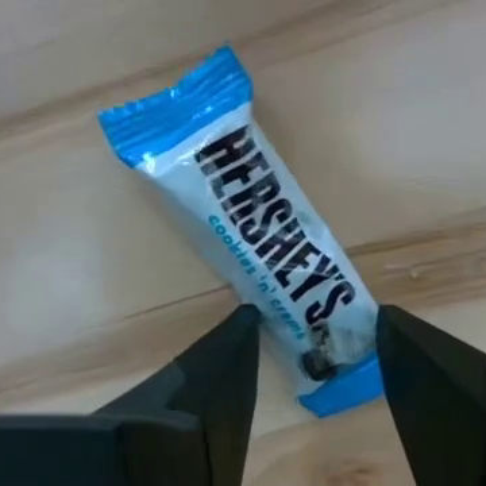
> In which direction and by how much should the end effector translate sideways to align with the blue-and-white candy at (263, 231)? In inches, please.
left: 0.5
